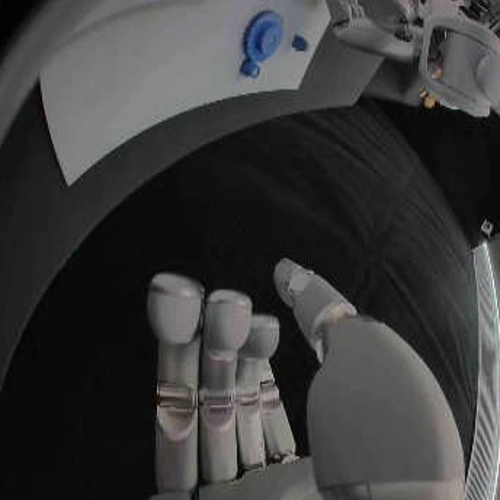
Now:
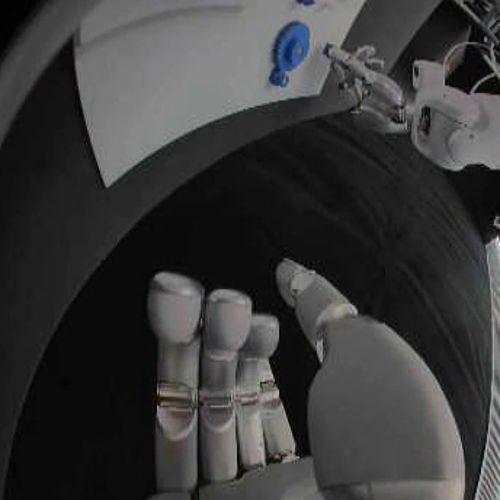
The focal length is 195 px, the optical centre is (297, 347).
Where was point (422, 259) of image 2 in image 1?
[408, 261]
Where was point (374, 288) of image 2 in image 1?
[358, 290]
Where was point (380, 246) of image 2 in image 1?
[365, 247]
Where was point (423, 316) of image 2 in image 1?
[409, 318]
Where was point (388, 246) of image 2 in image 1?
[374, 248]
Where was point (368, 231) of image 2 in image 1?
[353, 233]
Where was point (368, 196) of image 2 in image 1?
[354, 198]
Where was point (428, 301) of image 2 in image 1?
[413, 304]
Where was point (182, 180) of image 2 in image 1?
[149, 176]
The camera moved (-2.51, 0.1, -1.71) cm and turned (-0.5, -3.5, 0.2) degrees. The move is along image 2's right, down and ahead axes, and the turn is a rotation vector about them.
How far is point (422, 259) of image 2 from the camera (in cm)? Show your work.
Same point in image 1: (408, 261)
Lens distortion: too large to triangulate
Depth by eye: about 105.9 cm
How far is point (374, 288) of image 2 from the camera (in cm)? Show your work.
Same point in image 1: (358, 290)
Lens distortion: too large to triangulate
Depth by eye: about 82.3 cm
